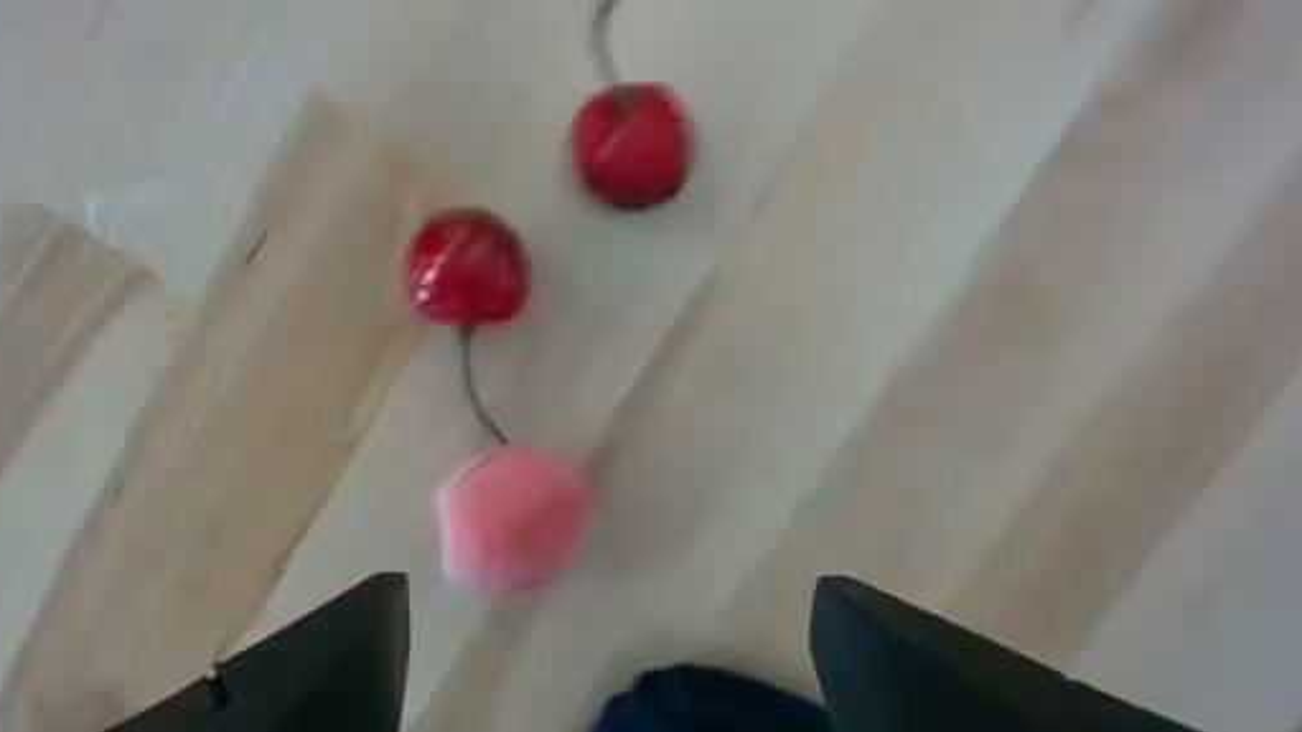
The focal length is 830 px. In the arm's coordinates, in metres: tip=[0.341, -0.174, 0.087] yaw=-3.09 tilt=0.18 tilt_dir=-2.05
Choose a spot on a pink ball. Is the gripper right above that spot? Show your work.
Pink ball: pixel (512, 519)
Spot straight below the gripper: (548, 474)
Error right in the image ≈ -0.009 m
Error up in the image ≈ -0.011 m
Image right, in the arm's axes = (cos(yaw), sin(yaw)) = (cos(-3.09), sin(-3.09)) = (-0.999, -0.052)
Image up, in the arm's axes = (-sin(yaw), cos(yaw)) = (0.052, -0.999)
Move = error right * image right + error up * image up = -0.009 * (-0.999, -0.052) + (-0.011) * (0.052, -0.999) = (0.008, 0.011) m
Goal = tip + move = (0.341, -0.174) + (0.008, 0.011) = (0.349, -0.163) m
Length of the move = sqrt(0.008^2 + 0.011^2) = 0.014 m
Lined up (within 0.02 m)? 0.014 < 0.02, so yes
